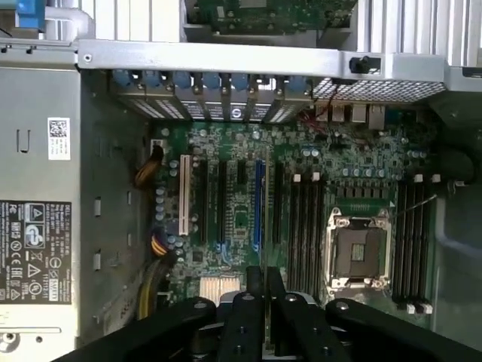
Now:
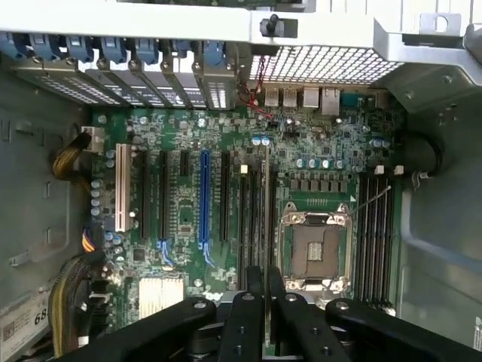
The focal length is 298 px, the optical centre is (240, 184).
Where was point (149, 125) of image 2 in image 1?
[208, 137]
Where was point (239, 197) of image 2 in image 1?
[289, 203]
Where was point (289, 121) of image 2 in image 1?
[337, 134]
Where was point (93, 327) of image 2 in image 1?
hidden
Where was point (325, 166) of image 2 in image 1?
[368, 174]
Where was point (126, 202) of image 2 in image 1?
[188, 208]
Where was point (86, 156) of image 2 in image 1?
hidden
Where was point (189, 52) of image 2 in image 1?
[272, 79]
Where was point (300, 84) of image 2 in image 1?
[349, 102]
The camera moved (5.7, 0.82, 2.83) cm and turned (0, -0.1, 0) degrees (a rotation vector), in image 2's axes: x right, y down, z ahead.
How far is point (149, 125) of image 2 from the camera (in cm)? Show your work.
Same point in image 1: (208, 137)
Lens distortion: small
With the camera's turn undone = (208, 137) rotated by (0, 0.1, 0) degrees = (209, 137)
Parallax in x = 209 - 149 = 60 px
Pixels from centre = 209 - 240 = -31 px
Depth = (focal length · move right - pixels from centre · move ahead) / parallax = (298 · 5.7 - (-31) · 2.83) / 60 = (1698.6 - (-87.73)) / 60 = 1786.33 / 60 = 29.8 cm
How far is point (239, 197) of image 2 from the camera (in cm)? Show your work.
Same point in image 1: (289, 203)
Lens distortion: small
With the camera's turn undone = (289, 203) rotated by (0, 0.1, 0) degrees = (290, 203)
Parallax in x = 290 - 239 = 51 px
Pixels from centre = 290 - 240 = 50 px
Depth = (focal length · move right - pixels from centre · move ahead) / parallax = (298 · 5.7 - 50 · 2.83) / 51 = (1698.6 - 141.5) / 51 = 1557.1 / 51 = 30.5 cm
